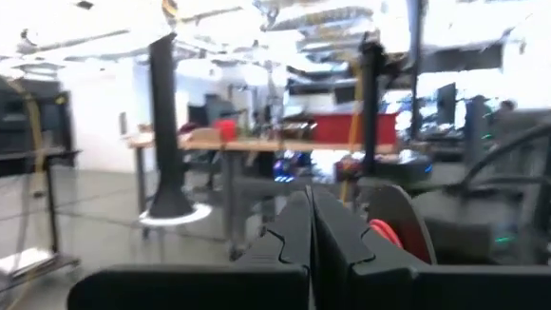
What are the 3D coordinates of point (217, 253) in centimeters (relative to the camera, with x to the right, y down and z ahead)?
(-51.5, 86.6, 271.1)

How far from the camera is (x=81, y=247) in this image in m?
2.745

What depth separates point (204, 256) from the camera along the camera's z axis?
2650 millimetres

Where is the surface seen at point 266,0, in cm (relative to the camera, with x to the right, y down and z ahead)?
(-13.3, -225.8, 446.6)

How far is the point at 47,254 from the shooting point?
7.315 ft

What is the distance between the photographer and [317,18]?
4696mm

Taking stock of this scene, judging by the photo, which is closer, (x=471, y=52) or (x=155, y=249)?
(x=155, y=249)

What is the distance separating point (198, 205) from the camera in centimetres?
190.4

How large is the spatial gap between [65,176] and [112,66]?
6.991 feet

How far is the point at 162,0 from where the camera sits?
176.46 inches

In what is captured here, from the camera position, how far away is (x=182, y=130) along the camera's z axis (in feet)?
9.478

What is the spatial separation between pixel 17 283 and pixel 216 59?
419.8 centimetres

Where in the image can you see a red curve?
(387, 231)

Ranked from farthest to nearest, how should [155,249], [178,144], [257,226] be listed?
1. [257,226]
2. [155,249]
3. [178,144]

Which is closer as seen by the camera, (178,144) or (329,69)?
(178,144)

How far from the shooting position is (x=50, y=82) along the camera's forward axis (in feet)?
6.733

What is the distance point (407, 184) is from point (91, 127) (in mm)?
5851

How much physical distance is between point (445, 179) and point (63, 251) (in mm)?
3064
